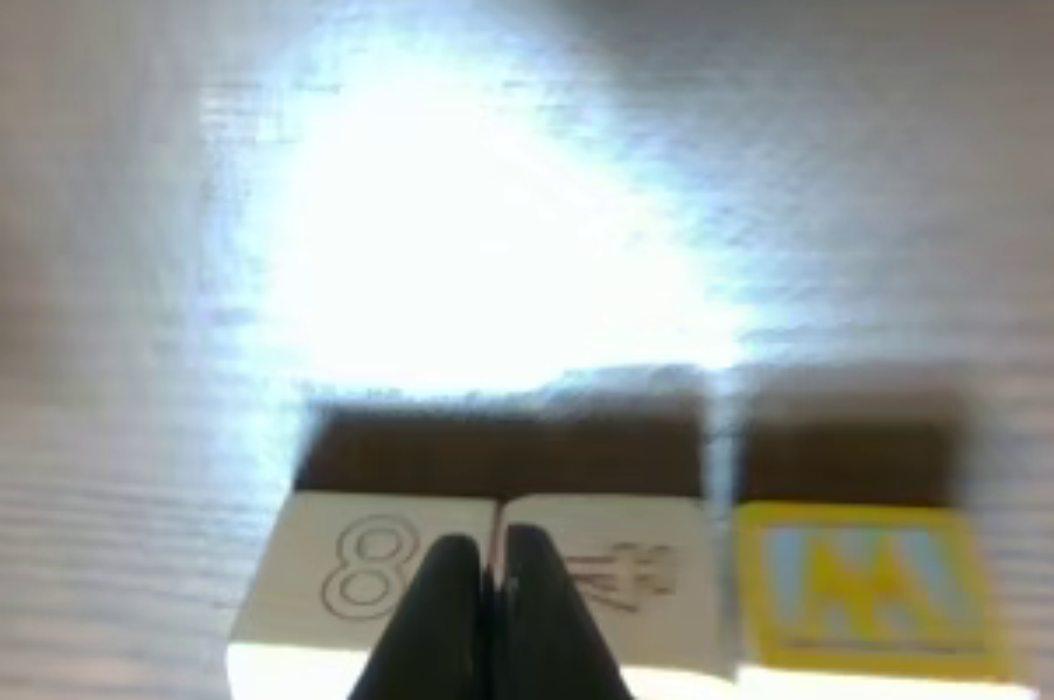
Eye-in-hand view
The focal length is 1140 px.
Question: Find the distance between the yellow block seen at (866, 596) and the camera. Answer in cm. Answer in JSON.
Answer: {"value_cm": 13.9}

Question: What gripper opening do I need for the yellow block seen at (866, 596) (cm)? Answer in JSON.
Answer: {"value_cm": 3.0}

